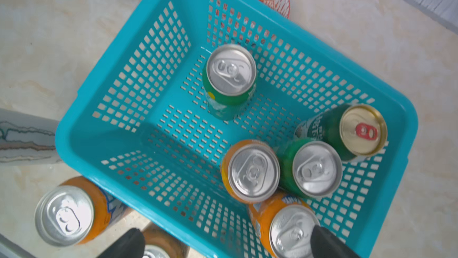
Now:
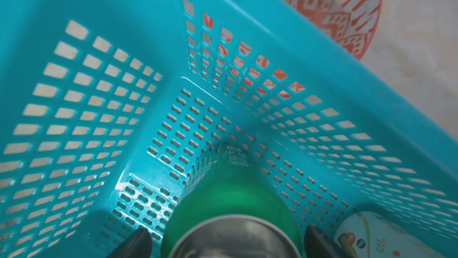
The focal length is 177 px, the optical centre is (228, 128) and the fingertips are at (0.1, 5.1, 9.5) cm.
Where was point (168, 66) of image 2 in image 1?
[195, 39]
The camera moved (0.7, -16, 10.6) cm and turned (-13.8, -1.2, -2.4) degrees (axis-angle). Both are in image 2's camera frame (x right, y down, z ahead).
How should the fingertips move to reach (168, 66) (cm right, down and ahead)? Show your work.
Match in image 1: (195, 39)
Lens distortion: small, but non-square pixels can throw off triangulation
Estimated depth ~ 14.9 cm
Right of the camera ~ -5.1 cm
Down from the camera ~ -4.9 cm
Offset = (right, down, depth) - fingertips = (-5.1, -4.9, 14.9) - (0.1, 5.1, 9.5) = (-5.2, -10.0, 5.4) cm
If I closed now, would that point be between the fingertips? no
